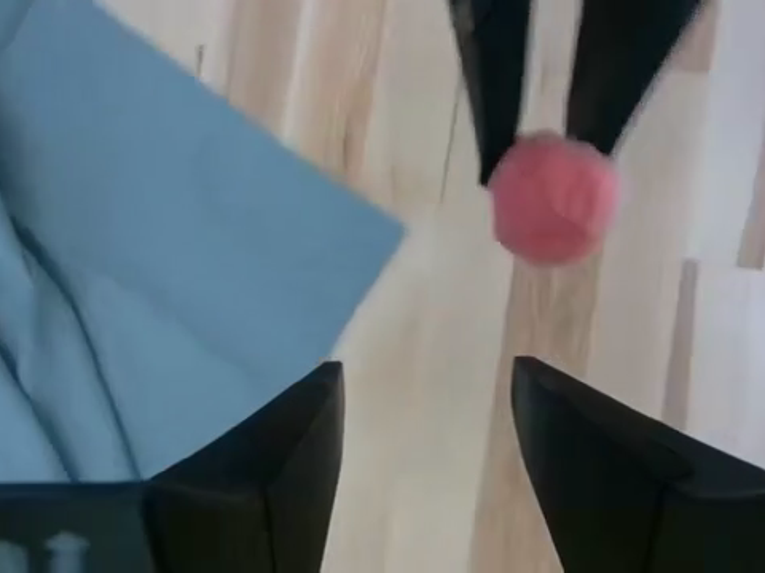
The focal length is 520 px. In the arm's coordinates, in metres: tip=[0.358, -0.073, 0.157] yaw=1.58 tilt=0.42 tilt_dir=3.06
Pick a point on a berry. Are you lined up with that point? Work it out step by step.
Berry: at (550, 194)
Going straight down, the gripper lands at: (386, 350)
Error right in the picture ~ 0.025 m
Error up in the picture ~ 0.039 m
Picture right, in the arm's axes = (cos(yaw), sin(yaw)) = (cos(1.58), sin(1.58)) = (-0.009, 1.000)
Picture up, in the arm's axes = (-sin(yaw), cos(yaw)) = (-1.000, -0.009)
Move = error right * picture right + error up * picture up = 0.025 * (-0.009, 1.000) + 0.039 * (-1.000, -0.009) = (-0.039, 0.025) m
Goal = tip + move = (0.358, -0.073) + (-0.039, 0.025) = (0.319, -0.048) m
Length of the move = sqrt((-0.039)**2 + 0.025**2) = 0.046 m
Lined up (within 0.02 m)? 0.046 >= 0.02, so no
